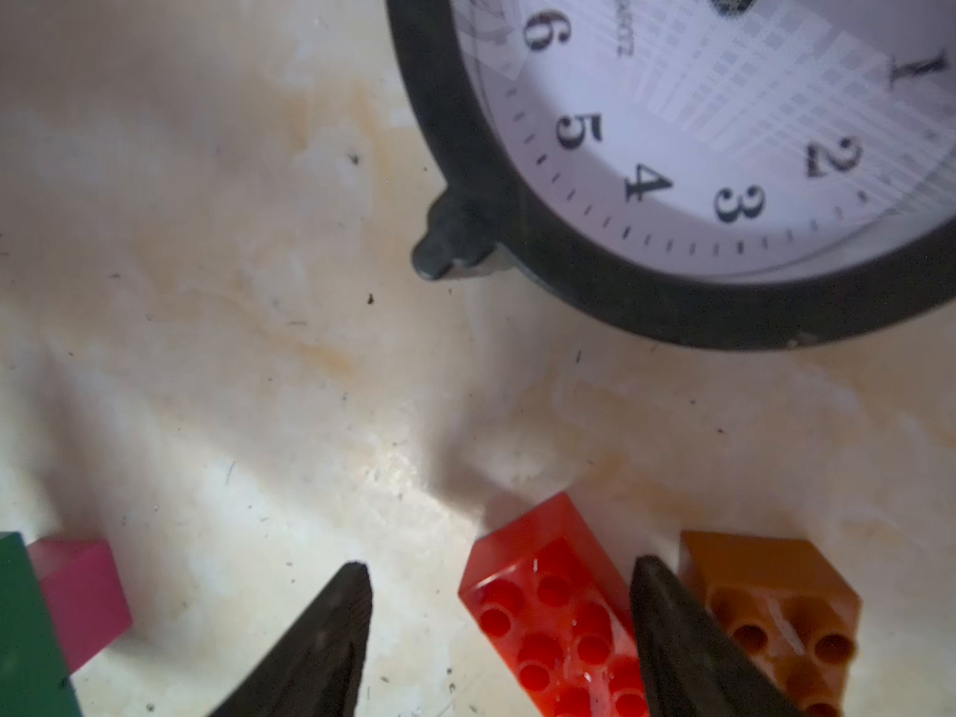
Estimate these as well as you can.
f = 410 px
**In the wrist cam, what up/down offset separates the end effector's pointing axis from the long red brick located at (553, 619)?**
down: 0.008 meters

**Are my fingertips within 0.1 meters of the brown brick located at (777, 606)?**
yes

